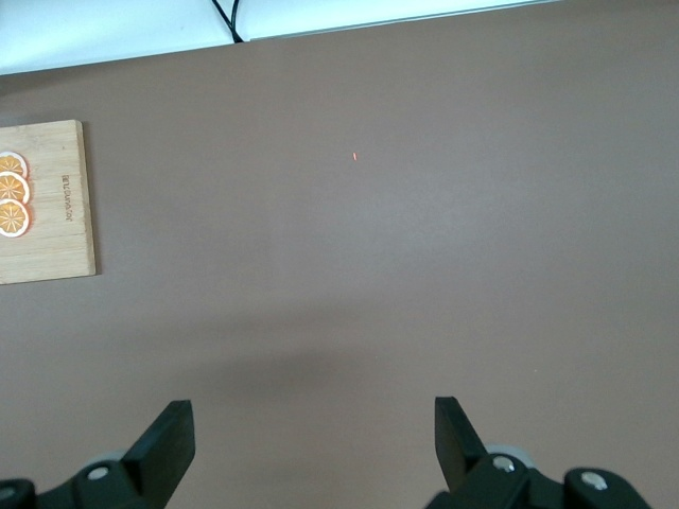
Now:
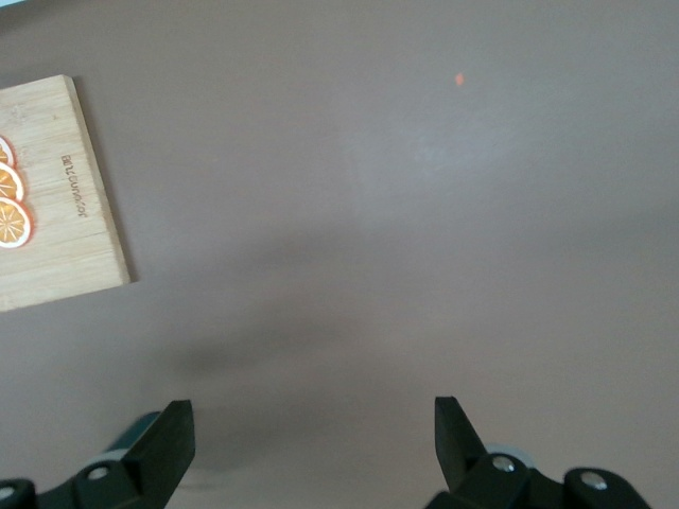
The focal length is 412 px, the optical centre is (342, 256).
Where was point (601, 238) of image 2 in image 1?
[448, 282]
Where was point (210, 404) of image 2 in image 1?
[140, 378]
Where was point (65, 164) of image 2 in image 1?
[63, 181]
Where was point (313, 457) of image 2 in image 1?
[214, 432]
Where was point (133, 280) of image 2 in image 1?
[98, 272]
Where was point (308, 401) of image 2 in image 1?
[216, 384]
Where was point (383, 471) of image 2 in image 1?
[268, 451]
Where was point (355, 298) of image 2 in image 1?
[262, 306]
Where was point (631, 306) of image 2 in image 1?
[469, 337]
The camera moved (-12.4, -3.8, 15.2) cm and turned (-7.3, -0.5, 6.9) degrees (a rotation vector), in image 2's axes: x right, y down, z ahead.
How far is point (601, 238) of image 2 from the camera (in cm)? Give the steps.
Same point in image 1: (448, 282)
Lens distortion: small
With the camera's turn undone = (448, 282) rotated by (7.3, 0.5, -6.9) degrees = (451, 216)
Disparity in x = 451 - 601 = -150 px
Pixels from centre = 451 - 342 = 109 px
Depth = (focal length · move right - pixels from centre · move ahead) / disparity = (412 · (-12.4) - 109 · 15.2) / (-150) = (-5108.8 - 1656.8) / (-150) = -6765.6 / (-150) = 45.1 cm
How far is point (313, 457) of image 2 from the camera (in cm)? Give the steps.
Same point in image 1: (214, 432)
Lens distortion: small
With the camera's turn undone = (214, 432) rotated by (7.3, 0.5, -6.9) degrees = (242, 386)
Disparity in x = 242 - 313 = -71 px
Pixels from centre = 242 - 342 = -100 px
Depth = (focal length · move right - pixels from centre · move ahead) / disparity = (412 · (-12.4) - (-100) · 15.2) / (-71) = (-5108.8 - (-1520)) / (-71) = -3588.8 / (-71) = 50.5 cm
